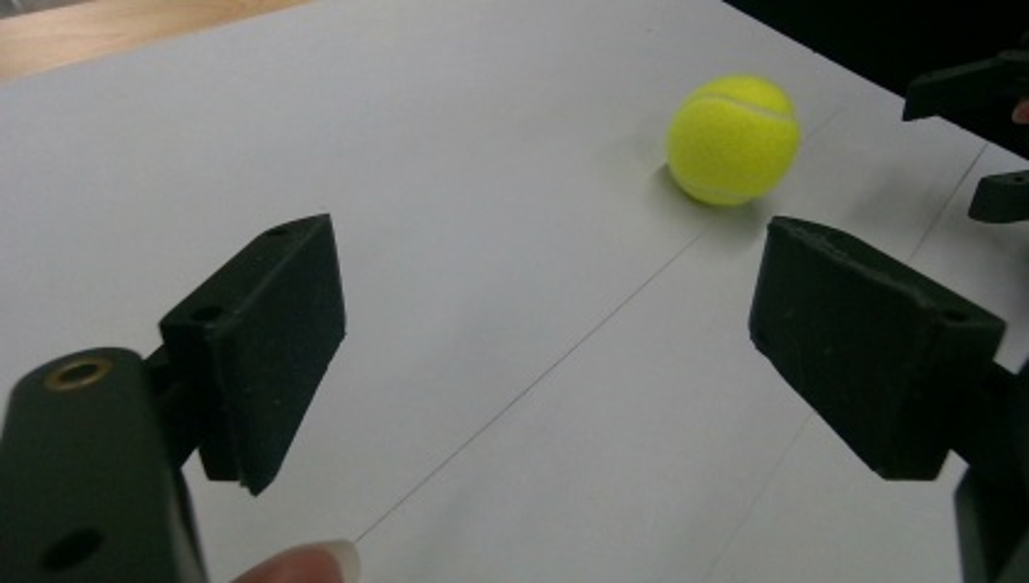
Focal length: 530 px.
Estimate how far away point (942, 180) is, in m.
0.36
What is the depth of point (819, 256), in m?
0.08
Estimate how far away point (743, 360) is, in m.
0.24
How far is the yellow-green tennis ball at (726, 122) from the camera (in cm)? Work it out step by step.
Actual span: about 6.3 cm
Edge pixels: (714, 80), (749, 199)
Apparent span = sqrt((749 - 714)^2 + (199 - 80)^2) = 124 px
Distance = focal length * actual span / apparent span = 530 * 6.3 / 124 = 26.9 cm
